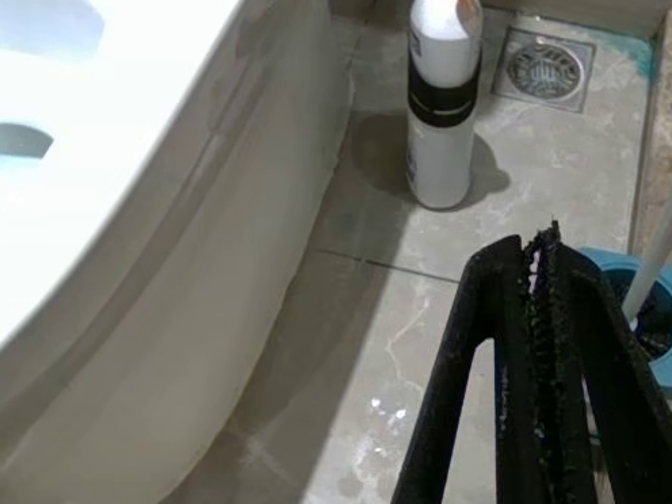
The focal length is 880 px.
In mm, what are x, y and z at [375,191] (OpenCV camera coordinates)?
(40, -57, 845)

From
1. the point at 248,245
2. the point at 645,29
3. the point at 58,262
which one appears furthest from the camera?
the point at 645,29

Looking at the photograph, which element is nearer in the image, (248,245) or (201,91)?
(201,91)

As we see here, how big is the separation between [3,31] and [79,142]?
0.795ft

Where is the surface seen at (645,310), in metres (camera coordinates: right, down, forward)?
(0.213, 0.040, 0.577)

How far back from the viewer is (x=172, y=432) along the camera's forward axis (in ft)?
2.19

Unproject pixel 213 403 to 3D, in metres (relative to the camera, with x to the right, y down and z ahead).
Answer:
(-0.096, 0.122, 0.706)

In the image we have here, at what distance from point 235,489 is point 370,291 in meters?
0.21

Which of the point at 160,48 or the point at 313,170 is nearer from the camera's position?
the point at 160,48

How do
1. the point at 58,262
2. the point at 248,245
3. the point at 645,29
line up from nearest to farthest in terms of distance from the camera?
the point at 58,262 → the point at 248,245 → the point at 645,29

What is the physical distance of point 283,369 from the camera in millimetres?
759

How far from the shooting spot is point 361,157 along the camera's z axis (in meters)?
0.86

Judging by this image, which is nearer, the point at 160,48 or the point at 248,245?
the point at 160,48

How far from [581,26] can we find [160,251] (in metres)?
0.64

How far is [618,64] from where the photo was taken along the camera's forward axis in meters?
0.90

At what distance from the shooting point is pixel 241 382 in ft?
2.43

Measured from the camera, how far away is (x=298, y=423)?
0.73 metres

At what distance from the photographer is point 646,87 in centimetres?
88.5

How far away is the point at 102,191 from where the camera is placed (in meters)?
0.39

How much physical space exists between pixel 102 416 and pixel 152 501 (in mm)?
151

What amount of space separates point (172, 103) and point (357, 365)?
39.5cm

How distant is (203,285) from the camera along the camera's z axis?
62.5 centimetres

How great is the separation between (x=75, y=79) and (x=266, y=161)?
0.14 m
